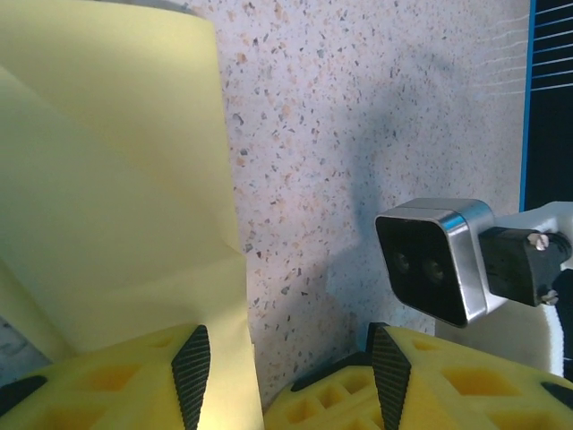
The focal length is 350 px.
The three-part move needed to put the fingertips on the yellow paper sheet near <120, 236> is 4.1 cm to the left, 3.0 cm up and 0.3 cm forward.
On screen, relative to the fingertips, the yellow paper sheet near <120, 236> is higher.
